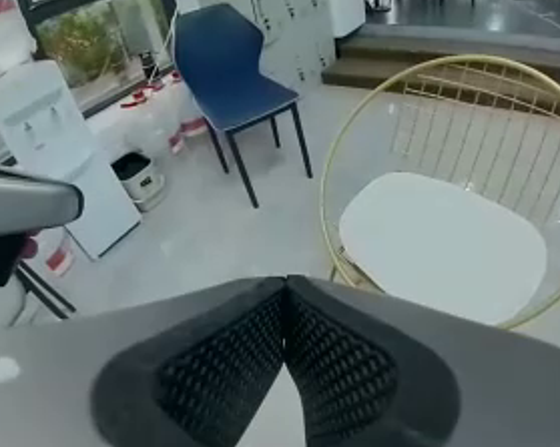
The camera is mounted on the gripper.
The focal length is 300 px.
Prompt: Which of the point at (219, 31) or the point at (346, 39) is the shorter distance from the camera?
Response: That would be the point at (219, 31).

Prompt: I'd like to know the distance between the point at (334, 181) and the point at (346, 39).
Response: The distance is about 5 feet.

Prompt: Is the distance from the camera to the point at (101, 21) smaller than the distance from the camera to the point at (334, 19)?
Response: yes

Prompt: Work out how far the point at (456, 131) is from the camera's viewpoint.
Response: Around 5 feet.

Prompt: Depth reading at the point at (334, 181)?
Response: Its depth is about 5 feet.

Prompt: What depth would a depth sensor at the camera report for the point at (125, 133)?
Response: It's roughly 5 feet from the lens.

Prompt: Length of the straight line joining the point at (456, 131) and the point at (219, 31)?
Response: Estimated: 4 feet.

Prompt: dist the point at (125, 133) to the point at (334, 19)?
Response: Roughly 6 feet in a straight line.

